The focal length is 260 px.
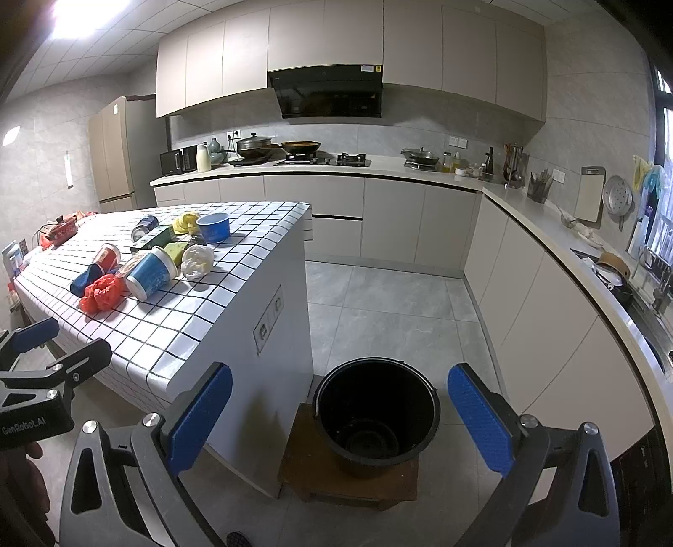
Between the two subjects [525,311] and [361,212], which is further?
[361,212]

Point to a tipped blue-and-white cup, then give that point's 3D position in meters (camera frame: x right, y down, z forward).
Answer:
[152,272], at (-0.317, -0.031, 0.354)

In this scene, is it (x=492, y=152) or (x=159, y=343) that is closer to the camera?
(x=159, y=343)

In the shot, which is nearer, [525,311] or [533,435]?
[533,435]

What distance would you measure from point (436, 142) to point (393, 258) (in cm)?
111.7

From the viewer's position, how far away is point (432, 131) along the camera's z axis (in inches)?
70.57

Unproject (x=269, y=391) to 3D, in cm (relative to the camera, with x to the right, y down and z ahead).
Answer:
(-19.2, 28.2, 66.0)

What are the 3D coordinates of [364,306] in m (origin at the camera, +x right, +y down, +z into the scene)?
(0.170, 0.111, 1.705)

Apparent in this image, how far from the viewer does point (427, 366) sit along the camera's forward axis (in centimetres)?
130.3

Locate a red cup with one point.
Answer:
(106,258)

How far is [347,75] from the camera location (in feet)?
4.702

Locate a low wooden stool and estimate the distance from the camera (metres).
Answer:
(311, 471), 0.523 metres

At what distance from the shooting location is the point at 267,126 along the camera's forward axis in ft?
6.497

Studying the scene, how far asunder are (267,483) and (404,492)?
45.7 cm

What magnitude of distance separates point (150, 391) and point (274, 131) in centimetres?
239.9

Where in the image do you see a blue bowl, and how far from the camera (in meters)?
(213,226), 0.513 meters

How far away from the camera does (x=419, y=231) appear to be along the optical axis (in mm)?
1831

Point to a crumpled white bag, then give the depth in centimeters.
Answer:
(198,261), 40.0 centimeters

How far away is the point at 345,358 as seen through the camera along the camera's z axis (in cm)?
135.7

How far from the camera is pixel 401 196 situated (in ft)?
5.555

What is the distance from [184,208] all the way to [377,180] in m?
1.288

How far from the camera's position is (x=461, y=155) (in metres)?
1.859

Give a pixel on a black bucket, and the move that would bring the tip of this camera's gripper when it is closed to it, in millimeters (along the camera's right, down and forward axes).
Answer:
[377, 415], offset (99, 292, 490)
